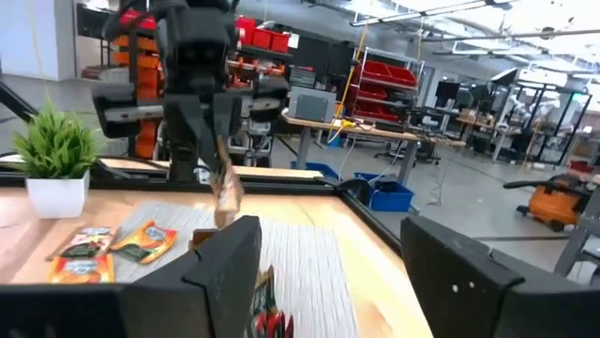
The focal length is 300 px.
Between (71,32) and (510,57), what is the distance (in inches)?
264.53

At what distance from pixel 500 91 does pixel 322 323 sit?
18.280 feet

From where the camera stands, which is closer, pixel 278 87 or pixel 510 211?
pixel 278 87

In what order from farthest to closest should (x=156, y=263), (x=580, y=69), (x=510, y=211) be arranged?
1. (x=580, y=69)
2. (x=510, y=211)
3. (x=156, y=263)

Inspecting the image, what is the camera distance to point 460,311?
0.07 m

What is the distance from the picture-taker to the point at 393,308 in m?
0.41

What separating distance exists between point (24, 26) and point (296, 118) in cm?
425.2

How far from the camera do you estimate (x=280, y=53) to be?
216.5 centimetres

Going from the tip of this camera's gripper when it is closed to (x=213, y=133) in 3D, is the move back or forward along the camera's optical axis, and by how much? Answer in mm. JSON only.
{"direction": "forward", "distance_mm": 178}

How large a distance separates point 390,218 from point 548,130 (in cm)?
364.8

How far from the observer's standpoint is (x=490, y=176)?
467.8cm

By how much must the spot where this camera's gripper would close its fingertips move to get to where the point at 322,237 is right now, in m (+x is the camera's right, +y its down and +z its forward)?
(0.025, 0.102, 0.442)

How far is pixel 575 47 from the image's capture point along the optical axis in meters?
4.53

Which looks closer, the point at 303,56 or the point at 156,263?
the point at 156,263

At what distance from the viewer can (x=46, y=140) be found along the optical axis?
0.42 m

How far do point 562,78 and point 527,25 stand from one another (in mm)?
1035

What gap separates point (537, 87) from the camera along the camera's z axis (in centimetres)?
462.2

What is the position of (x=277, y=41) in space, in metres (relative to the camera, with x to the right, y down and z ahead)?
(-0.178, -0.923, 2.168)

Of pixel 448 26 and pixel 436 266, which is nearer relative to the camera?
pixel 436 266

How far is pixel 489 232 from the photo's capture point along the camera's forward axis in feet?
9.17

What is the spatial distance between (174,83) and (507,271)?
0.29 m

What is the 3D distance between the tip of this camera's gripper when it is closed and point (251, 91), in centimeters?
24.1

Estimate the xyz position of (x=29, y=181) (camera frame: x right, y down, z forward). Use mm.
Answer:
(-387, 16, 424)

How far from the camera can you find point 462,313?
0.07m

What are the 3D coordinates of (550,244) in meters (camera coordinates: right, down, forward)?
(2.294, 0.684, 2.769)

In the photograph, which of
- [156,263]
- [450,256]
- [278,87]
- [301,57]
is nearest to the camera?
[450,256]

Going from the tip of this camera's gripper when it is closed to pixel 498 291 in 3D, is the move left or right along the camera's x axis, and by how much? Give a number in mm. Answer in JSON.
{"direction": "right", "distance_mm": 28}
